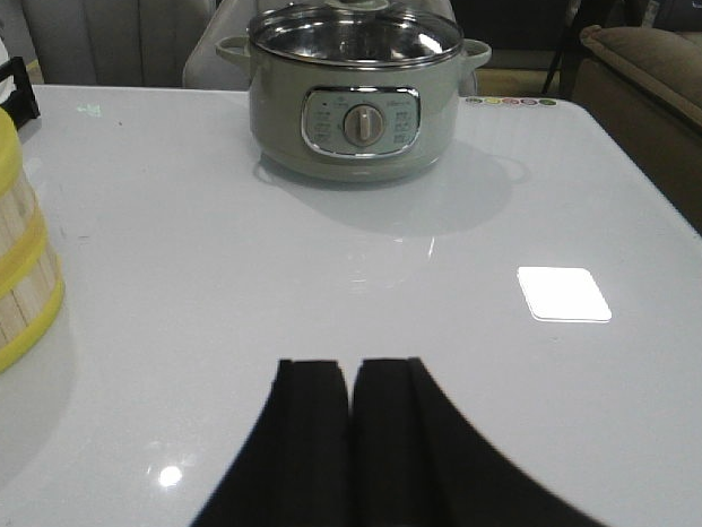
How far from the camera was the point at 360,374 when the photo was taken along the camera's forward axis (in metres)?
0.11

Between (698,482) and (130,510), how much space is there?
1.108 feet

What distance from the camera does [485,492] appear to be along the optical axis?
0.250 ft

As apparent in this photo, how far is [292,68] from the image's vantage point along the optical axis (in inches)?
21.08

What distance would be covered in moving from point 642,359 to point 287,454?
41.3cm

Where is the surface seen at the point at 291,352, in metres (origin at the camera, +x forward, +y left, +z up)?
(0.416, 0.045, -0.066)

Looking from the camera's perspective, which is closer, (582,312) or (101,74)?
(582,312)

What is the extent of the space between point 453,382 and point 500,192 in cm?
29.4

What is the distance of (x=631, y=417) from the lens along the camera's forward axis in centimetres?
38.4

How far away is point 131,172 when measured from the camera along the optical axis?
0.63 m

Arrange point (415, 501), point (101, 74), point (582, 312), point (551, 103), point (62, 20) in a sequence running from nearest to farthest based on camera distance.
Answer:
point (415, 501), point (582, 312), point (551, 103), point (62, 20), point (101, 74)

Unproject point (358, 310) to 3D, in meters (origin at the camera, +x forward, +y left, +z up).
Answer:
(0.452, -0.006, -0.038)

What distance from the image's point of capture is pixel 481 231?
55.7 cm

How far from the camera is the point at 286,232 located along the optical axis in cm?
54.3

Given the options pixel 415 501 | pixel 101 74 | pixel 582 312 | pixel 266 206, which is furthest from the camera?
pixel 101 74

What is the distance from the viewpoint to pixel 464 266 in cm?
50.6

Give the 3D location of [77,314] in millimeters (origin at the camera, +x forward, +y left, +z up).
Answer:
(440, 215, -40)

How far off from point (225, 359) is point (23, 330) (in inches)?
5.70

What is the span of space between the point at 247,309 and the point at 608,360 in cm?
28.1

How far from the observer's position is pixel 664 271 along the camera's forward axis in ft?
1.70

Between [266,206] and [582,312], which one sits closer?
[582,312]

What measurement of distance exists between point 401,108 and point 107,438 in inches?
15.04
